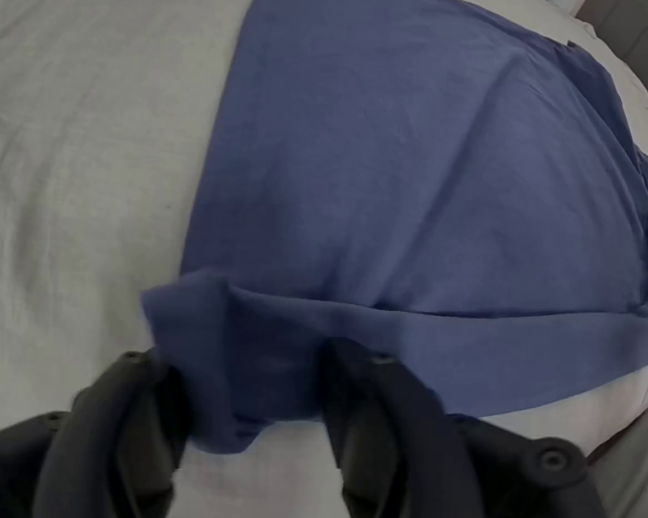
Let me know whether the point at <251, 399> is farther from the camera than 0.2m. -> No.
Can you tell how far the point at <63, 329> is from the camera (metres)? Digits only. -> 0.094
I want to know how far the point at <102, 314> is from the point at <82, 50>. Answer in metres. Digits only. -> 0.183
